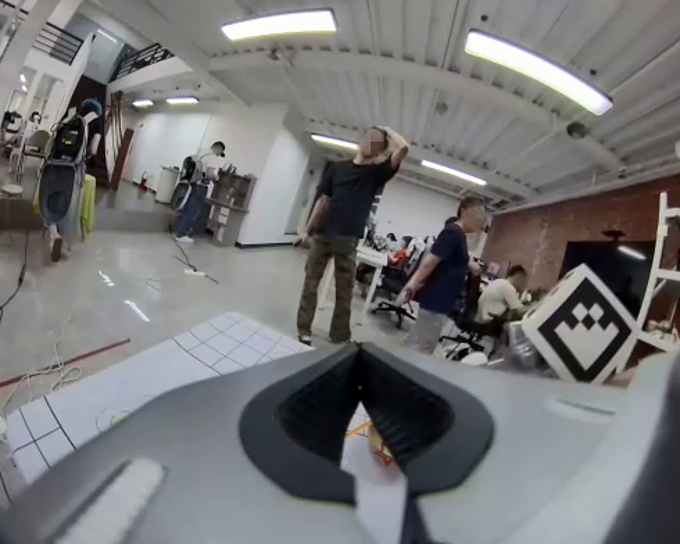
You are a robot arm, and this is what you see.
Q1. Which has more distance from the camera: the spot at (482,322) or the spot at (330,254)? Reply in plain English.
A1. The spot at (482,322) is the farther one.

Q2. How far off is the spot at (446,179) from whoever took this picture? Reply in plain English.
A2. 362 cm, roughly.

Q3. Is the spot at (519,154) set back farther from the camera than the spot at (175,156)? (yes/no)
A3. No

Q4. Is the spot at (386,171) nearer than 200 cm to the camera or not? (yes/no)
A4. Yes

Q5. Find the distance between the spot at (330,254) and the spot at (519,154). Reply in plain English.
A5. The distance is about 307 cm.

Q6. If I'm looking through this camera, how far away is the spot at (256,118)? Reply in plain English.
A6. 322 cm from the camera.

